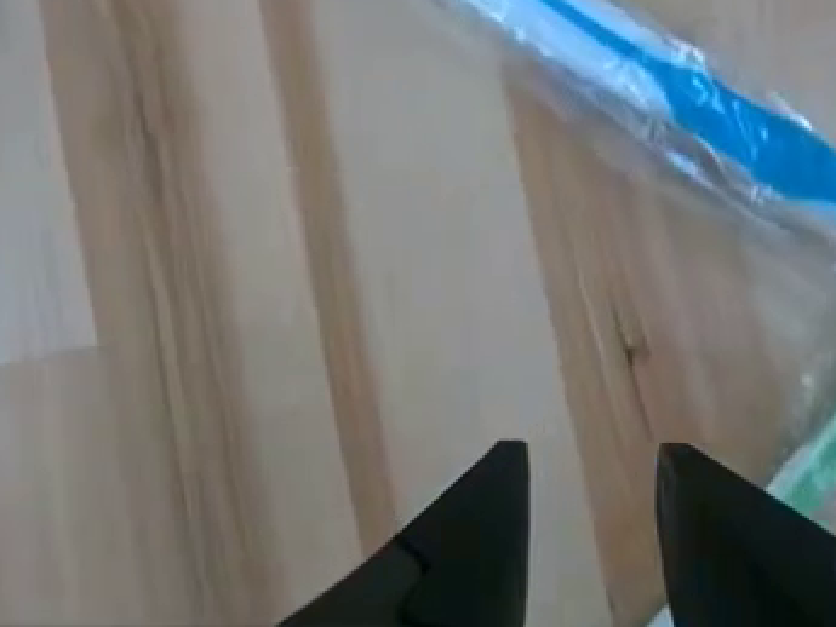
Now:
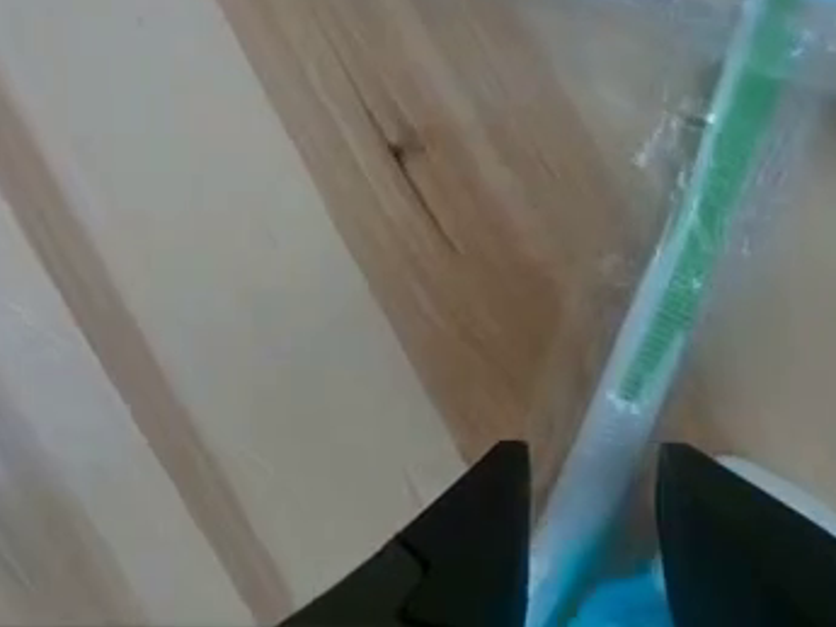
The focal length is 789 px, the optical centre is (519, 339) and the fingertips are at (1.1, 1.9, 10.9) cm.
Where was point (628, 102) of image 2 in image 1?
[809, 343]
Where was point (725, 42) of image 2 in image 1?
out of view
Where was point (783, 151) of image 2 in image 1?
out of view
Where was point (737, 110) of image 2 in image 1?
out of view
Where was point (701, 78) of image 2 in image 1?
out of view
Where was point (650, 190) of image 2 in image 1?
[809, 401]
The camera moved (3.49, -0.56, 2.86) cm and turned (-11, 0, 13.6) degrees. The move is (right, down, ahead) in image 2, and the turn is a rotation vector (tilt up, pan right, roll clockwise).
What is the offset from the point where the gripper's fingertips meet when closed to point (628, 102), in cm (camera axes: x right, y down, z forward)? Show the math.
In image 1: (809, 343)
Lens distortion: small
Without the rotation = (809, 343) rotated by (11, 0, -13.6) degrees = (791, 120)
Parallax in x = 791 - 628 = 163 px
Pixels from centre = 791 - 519 = 272 px
Depth = (focal length * move right - pixels from centre * move ahead) / parallax = (789 * 3.49 - 272 * 2.86) / 163 = (2753.61 - 777.92) / 163 = 1975.69 / 163 = 12.1 cm
Right of the camera = (x - centre x) * depth / focal length = (628 - 519) * 12.1 / 789 = 1.7 cm
Down from the camera = (y - centre y) * depth / focal length = (102 - 339) * 12.1 / 789 = -3.6 cm
Offset = (right, down, depth) - fingertips = (1.7, -3.6, 12.1) - (1.1, 1.9, 10.9) = (0.6, -5.5, 1.2) cm
Between the fingers? no
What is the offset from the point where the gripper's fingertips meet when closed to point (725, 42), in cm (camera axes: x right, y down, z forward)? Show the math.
In image 1: out of view, so can't triangulate
Depth by eye ~ 11.1 cm
Right of the camera = (x - centre x) * depth / focal length = (725 - 519) * 11.1 / 789 = 2.9 cm
Down from the camera = (y - centre y) * depth / focal length = (42 - 339) * 11.1 / 789 = -4.2 cm
Offset = (right, down, depth) - fingertips = (2.9, -4.2, 11.1) - (1.1, 1.9, 10.9) = (1.8, -6.1, 0.2) cm
Between the fingers? no
